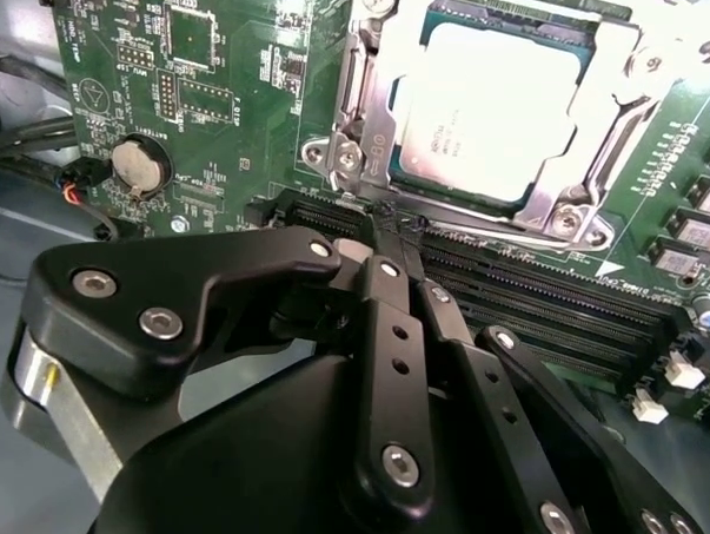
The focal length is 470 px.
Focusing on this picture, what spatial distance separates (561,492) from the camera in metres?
0.07

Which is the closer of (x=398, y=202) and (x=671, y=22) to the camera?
(x=671, y=22)

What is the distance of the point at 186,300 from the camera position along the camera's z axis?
3.07 inches

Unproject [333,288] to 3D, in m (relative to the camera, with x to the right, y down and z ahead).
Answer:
(-0.005, 0.005, 0.109)

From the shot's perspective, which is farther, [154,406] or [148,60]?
[148,60]

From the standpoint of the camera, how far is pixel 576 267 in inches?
6.07

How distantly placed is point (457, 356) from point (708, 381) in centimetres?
12.6

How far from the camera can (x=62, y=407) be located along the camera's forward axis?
0.07 m

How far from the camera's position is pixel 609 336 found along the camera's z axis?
6.42 inches

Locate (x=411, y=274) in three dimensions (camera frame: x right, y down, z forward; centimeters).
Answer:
(1.5, 0.2, 12.7)

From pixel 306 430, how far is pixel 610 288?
126 mm

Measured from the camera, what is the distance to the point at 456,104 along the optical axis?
0.418ft

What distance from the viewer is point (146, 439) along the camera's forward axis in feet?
0.21

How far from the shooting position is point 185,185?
17.8 cm

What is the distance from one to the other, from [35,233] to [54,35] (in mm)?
80

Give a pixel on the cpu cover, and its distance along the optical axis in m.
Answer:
[370,94], 0.134 m

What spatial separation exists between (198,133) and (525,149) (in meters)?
0.11

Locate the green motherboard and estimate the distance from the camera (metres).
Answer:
(212, 57), 0.146 metres

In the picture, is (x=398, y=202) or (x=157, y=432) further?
(x=398, y=202)
